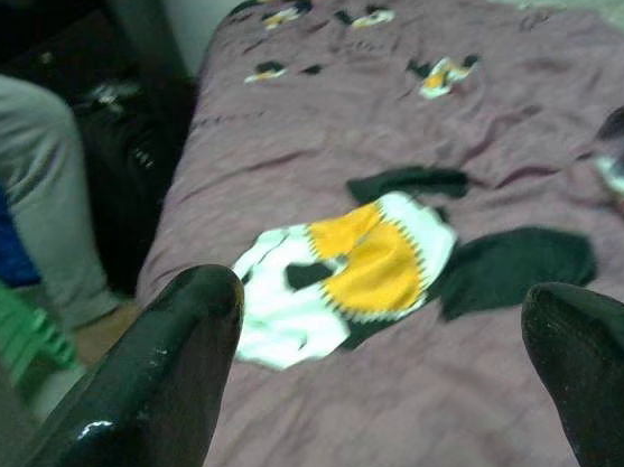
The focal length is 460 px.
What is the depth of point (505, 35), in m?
0.700
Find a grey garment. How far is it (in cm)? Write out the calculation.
Location: (39, 168)
Edges: (18, 81), (76, 326)
Span in the image = √((76 − 18)² + (326 − 81)²) = 252 px
Physical span ≈ 42.4 cm
Depth = focal length × physical span ÷ span in the image = 460 × 42.4 ÷ 252 = 77.4 cm
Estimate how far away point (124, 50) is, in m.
0.949
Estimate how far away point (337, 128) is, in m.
0.547
